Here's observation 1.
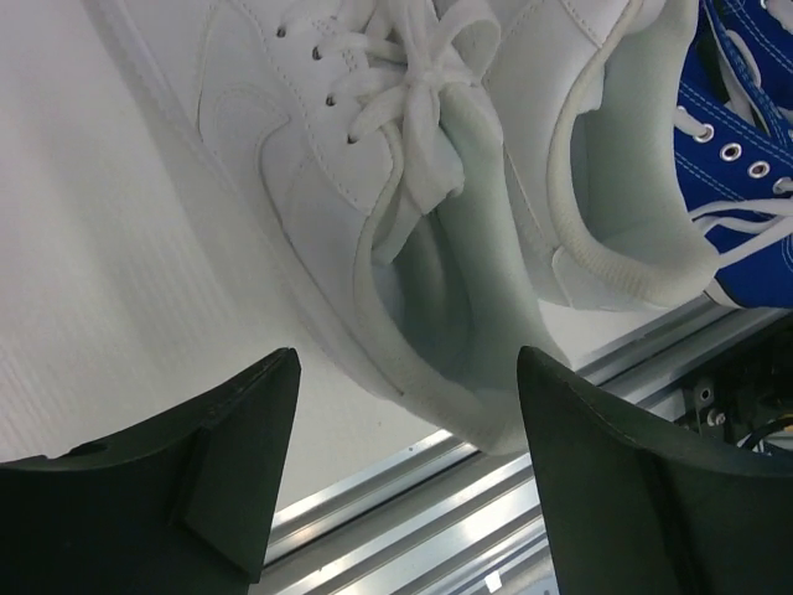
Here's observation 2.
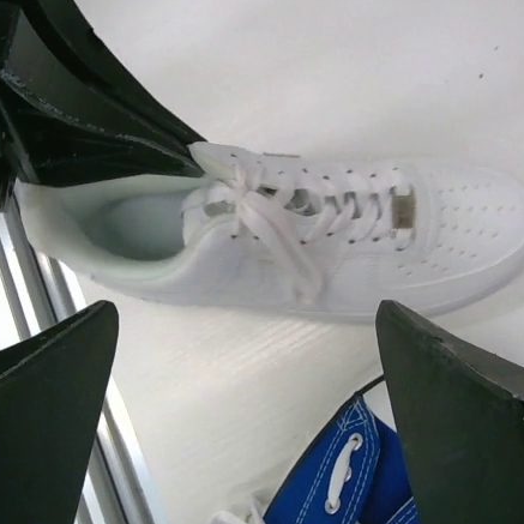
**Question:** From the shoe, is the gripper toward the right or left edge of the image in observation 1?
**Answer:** left

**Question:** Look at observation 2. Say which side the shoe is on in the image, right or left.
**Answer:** right

